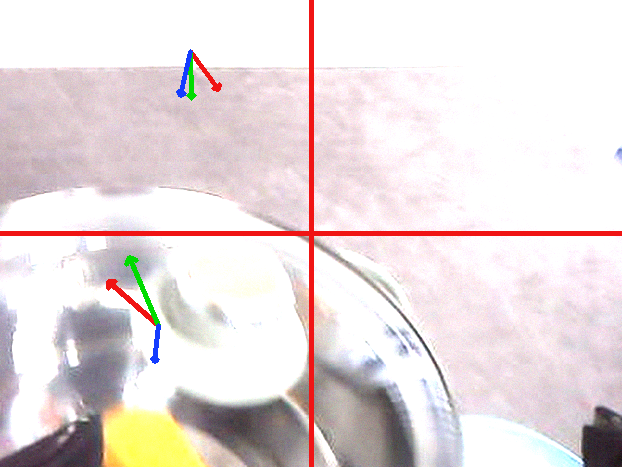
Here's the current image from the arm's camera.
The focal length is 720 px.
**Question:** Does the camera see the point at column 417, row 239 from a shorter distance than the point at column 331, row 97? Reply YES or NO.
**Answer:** YES

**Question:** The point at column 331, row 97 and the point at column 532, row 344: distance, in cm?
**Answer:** Around 40.3 cm.

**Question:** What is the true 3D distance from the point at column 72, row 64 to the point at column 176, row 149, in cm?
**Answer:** 15.9 cm

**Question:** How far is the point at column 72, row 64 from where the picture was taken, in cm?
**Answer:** Approximately 74.9 cm.

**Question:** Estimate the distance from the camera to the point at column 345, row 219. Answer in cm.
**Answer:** I'd say 68.2 cm.

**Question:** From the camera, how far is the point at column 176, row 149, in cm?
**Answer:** 68.3 cm or so.

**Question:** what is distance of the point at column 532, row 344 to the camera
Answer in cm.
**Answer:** Approximately 61.9 cm.

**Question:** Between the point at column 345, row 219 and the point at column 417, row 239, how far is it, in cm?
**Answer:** Approximately 7.2 cm.

